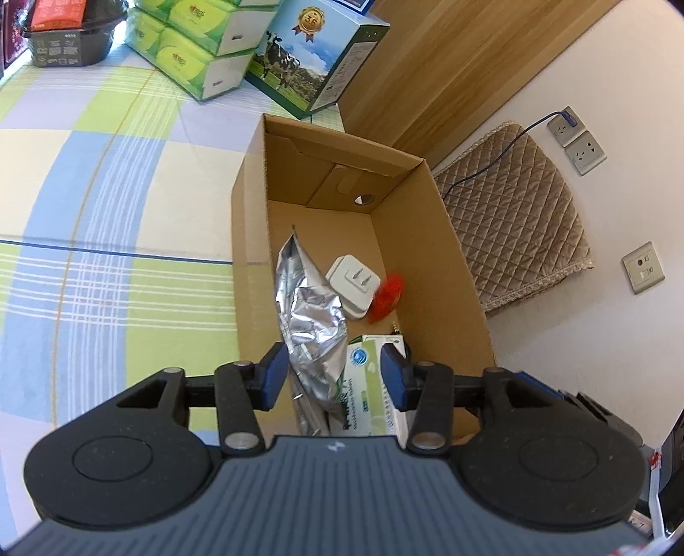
What's the depth of the crinkled silver pouch seen at x=310, y=317 in this frame? Answer in cm.

28.3

camera to the point at x=221, y=117 distance pls
Answer in cm.

41.3

How far is the point at x=66, y=312 from me, looking through this camera? Answer in cm.

22.1

Between the tablecloth seen at x=107, y=223 and the crinkled silver pouch seen at x=310, y=317, what's the distance? Answer in cm.

24.0

Given the tablecloth seen at x=107, y=223 and the point at x=203, y=83, return the one closer to the camera.

tablecloth seen at x=107, y=223

closest to cam between the point at x=236, y=380 and the point at x=219, y=246?

point at x=236, y=380

Distance of the point at x=321, y=294 from the lens? Answer in cm.

29.8

